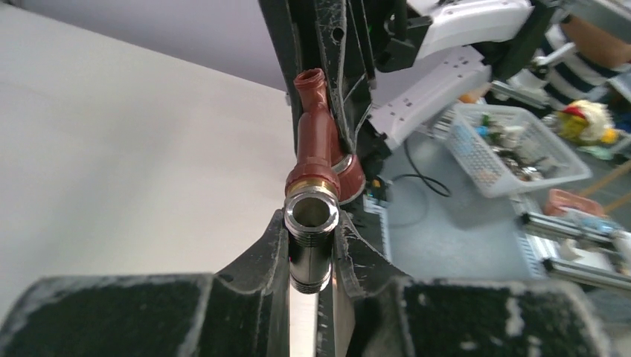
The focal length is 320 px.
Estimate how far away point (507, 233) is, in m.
0.719
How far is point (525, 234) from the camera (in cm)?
73.9
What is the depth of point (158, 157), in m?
0.545
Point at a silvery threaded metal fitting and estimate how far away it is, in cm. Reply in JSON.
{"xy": [312, 210], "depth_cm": 13.2}
